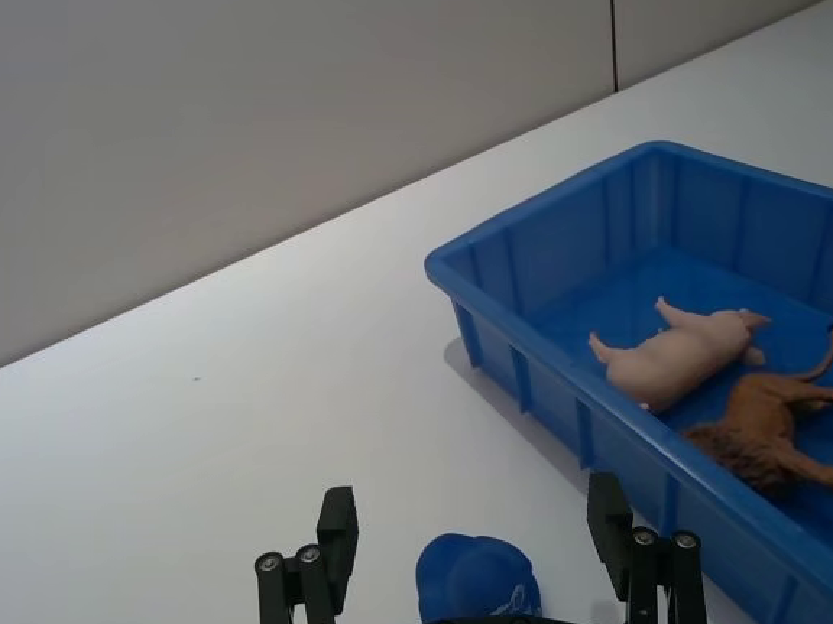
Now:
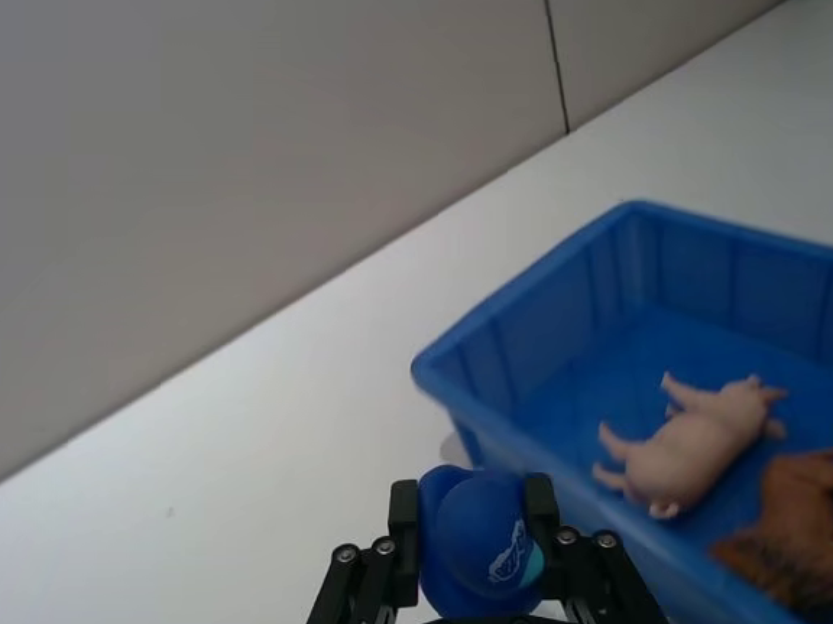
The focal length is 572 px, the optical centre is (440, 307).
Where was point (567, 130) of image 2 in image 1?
[615, 89]
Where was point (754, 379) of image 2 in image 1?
[744, 311]
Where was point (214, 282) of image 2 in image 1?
[259, 189]
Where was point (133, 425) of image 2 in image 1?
[173, 308]
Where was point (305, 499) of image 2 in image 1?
[318, 378]
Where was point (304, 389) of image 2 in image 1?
[329, 291]
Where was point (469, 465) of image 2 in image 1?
[469, 370]
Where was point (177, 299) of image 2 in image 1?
[224, 200]
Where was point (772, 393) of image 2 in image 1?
[756, 319]
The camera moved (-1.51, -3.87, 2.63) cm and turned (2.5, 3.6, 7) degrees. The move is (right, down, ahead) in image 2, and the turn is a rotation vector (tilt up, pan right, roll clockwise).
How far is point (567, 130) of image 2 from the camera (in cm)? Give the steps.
Same point in image 1: (615, 89)
Lens distortion: small
With the camera's turn undone = (615, 89) rotated by (-2.5, -3.6, -7) degrees = (549, 103)
Shift in y = 103 - 130 = -27 px
Pixels from centre = 103 - 307 = -204 px
Depth = (focal length * move down - pixels from centre * move ahead) / shift = (572 * (-3.87) - (-204) * 2.63) / (-27) = (-2213.64 - (-536.52)) / (-27) = -1677.12 / (-27) = 62.1 cm
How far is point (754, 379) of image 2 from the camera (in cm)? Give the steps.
Same point in image 1: (744, 311)
Lens distortion: small
With the camera's turn undone = (744, 311) rotated by (-2.5, -3.6, -7) degrees = (699, 302)
Shift in y = 302 - 379 = -77 px
Pixels from centre = 302 - 307 = -5 px
Depth = (focal length * move down - pixels from centre * move ahead) / shift = (572 * (-3.87) - (-5) * 2.63) / (-77) = (-2213.64 - (-13.15)) / (-77) = -2200.49 / (-77) = 28.6 cm
